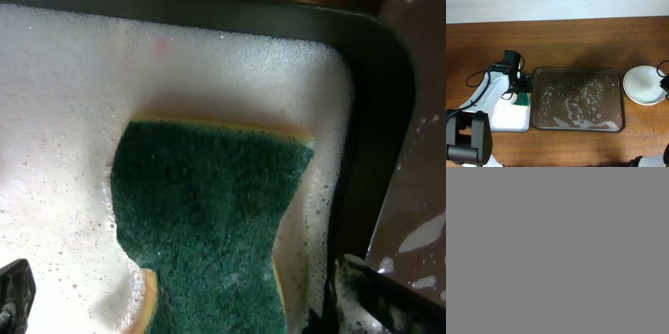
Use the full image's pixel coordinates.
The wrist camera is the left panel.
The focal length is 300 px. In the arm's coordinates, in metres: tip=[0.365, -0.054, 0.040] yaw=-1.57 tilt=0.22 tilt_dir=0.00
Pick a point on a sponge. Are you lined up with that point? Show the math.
Sponge: pixel (207, 214)
Spot straight below the gripper: (183, 238)
Gap right in the picture: about 0.010 m
Gap up in the picture: about 0.011 m
Picture right, in the arm's axes = (cos(yaw), sin(yaw)) = (cos(-1.57), sin(-1.57)) = (0.001, -1.000)
Picture up, in the arm's axes = (-sin(yaw), cos(yaw)) = (1.000, 0.001)
Move = gap right * picture right + gap up * picture up = 0.010 * (0.001, -1.000) + 0.011 * (1.000, 0.001) = (0.011, -0.010) m
New position = tip + move = (0.365, -0.054) + (0.011, -0.010) = (0.376, -0.064) m
Length of the move = sqrt(0.011^2 + (-0.010)^2) = 0.015 m
Lined up (within 0.02 m)? 0.015 < 0.02, so yes
